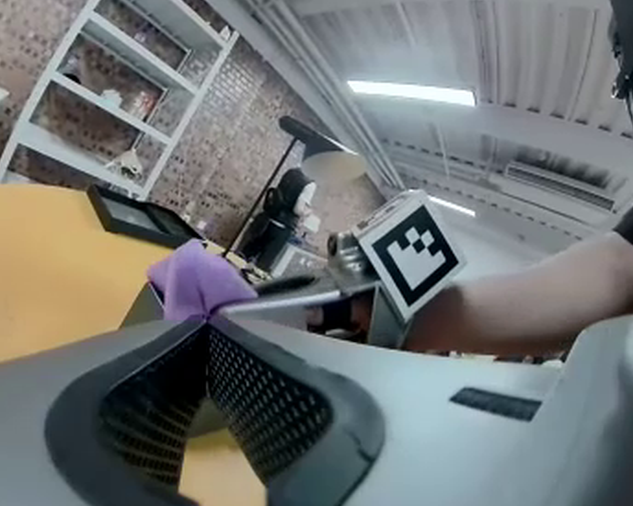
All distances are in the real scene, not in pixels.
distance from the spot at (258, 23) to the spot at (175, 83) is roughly 1.43 m
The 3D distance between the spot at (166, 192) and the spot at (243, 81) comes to 1.43 m.
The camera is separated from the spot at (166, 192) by 2.37 m.
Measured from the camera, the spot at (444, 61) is 2.41 m away.
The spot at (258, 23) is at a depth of 2.19 m.
